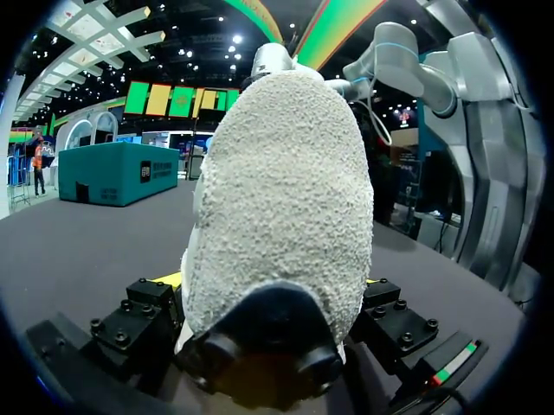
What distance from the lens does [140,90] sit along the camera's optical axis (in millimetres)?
3683

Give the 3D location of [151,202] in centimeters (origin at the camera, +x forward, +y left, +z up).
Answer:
(36.4, 27.9, 1.0)

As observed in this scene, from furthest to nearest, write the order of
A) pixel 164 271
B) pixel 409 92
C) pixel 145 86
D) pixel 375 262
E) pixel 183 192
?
1. pixel 145 86
2. pixel 183 192
3. pixel 409 92
4. pixel 375 262
5. pixel 164 271

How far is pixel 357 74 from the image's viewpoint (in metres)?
0.50

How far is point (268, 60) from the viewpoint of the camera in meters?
0.34

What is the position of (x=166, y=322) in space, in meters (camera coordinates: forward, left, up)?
(0.056, 0.043, -0.048)

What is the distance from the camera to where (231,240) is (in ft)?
0.17

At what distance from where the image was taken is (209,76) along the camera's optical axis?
13.918 ft

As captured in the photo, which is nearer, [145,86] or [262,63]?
[262,63]

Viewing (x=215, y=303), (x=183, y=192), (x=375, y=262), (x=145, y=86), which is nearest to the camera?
(x=215, y=303)

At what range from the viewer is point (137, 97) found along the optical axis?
372.7 cm

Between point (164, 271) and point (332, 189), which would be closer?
point (332, 189)

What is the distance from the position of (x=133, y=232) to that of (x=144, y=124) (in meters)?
6.03

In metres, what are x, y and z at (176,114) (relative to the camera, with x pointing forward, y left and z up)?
(4.365, 2.790, 2.722)

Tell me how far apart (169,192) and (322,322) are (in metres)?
0.58

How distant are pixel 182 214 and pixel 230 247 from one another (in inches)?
12.01

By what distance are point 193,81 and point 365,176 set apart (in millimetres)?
6066

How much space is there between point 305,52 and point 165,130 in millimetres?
4507

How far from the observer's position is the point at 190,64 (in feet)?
12.52

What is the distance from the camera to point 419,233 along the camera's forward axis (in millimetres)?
884

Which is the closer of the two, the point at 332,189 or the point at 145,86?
the point at 332,189

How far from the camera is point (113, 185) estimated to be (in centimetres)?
28.2

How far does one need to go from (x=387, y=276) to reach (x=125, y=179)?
481 mm
